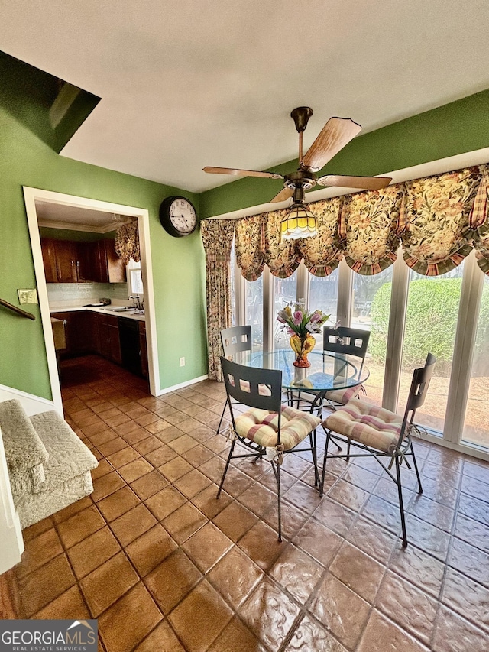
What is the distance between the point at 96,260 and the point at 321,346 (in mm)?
4327

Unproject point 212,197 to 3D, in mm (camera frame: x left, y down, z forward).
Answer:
(403, -1592, 3309)

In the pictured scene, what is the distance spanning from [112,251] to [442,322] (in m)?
4.82

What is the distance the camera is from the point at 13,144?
2.10m

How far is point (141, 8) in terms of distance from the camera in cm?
105

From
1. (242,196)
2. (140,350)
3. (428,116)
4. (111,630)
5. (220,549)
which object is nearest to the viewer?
(111,630)

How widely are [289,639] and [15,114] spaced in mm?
3658

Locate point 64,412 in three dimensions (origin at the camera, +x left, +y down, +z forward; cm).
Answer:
(200, 96, 297)

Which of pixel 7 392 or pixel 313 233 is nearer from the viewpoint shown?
pixel 313 233

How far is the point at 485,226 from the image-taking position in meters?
1.80

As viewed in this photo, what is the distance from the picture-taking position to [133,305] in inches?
190

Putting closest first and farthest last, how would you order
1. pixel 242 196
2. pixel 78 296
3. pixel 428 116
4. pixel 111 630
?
pixel 111 630, pixel 428 116, pixel 242 196, pixel 78 296

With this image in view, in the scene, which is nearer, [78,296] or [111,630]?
[111,630]

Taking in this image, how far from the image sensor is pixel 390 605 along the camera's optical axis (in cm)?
118

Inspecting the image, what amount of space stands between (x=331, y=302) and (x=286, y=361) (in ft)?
3.16

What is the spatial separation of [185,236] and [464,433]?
3.47m

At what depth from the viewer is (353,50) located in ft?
4.12

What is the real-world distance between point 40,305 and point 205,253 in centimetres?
193

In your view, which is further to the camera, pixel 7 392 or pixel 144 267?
pixel 144 267

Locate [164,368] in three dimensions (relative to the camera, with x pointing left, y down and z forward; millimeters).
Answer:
(1004, 538, 3354)

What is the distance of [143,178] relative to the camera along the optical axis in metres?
2.92

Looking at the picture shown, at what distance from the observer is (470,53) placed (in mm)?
1283

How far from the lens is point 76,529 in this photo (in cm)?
157
